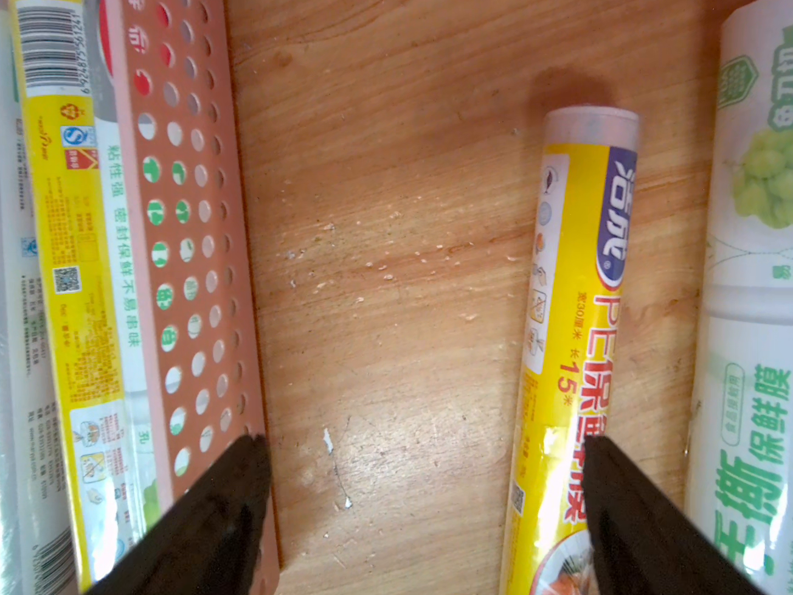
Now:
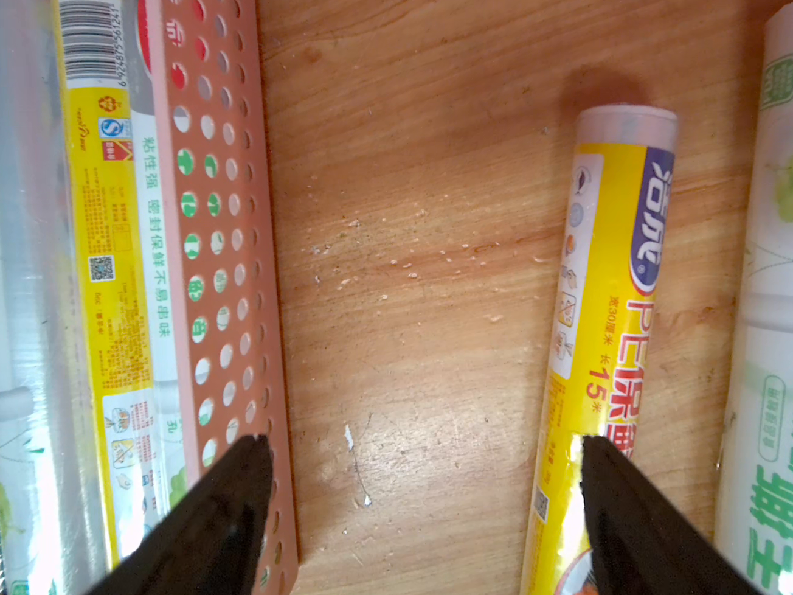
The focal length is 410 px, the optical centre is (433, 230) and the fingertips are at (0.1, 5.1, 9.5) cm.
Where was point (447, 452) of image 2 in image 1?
[426, 451]
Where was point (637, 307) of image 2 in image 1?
[604, 302]
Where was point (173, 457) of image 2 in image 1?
[145, 469]
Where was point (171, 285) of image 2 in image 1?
[139, 294]
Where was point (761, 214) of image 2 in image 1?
[720, 209]
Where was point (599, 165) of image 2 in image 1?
[565, 164]
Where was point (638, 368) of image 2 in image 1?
[607, 361]
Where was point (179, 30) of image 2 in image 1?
[143, 36]
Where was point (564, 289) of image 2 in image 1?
[535, 286]
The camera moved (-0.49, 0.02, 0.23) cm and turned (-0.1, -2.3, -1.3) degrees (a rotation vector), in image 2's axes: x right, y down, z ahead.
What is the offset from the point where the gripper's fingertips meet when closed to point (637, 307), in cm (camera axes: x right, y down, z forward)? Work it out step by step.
In image 1: (604, 302)
Lens distortion: small
Without the rotation = (604, 302) rotated by (0.1, 2.3, 1.3) degrees = (622, 307)
Parallax in x = 622 - 637 = -15 px
Pixels from centre = 622 - 433 = 189 px
Depth = (focal length * move right - pixels from centre * move ahead) / parallax = (410 * (-0.49) - 189 * 0.23) / (-15) = (-200.9 - 43.47) / (-15) = -244.37 / (-15) = 16.3 cm
Right of the camera ~ 8.2 cm
Down from the camera ~ 2.9 cm
From the fingertips = (right, down, depth) - fingertips = (8.2, 2.9, 16.3) - (0.1, 5.1, 9.5) = (8.1, -2.2, 6.8) cm
Between the fingers? no
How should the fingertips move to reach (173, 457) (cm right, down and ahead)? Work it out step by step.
In image 1: (145, 469)
Lens distortion: small
Without the rotation = (145, 469) rotated by (0.1, 2.3, 1.3) degrees = (164, 455)
Parallax in x = 164 - 173 = -9 px, too small to triangulate
Depth by eye ~ 18.0 cm
Right of the camera ~ -11.5 cm
Down from the camera ~ 9.4 cm
From the fingertips = (right, down, depth) - fingertips = (-11.5, 9.4, 18.0) - (0.1, 5.1, 9.5) = (-11.6, 4.3, 8.5) cm
Between the fingers? no
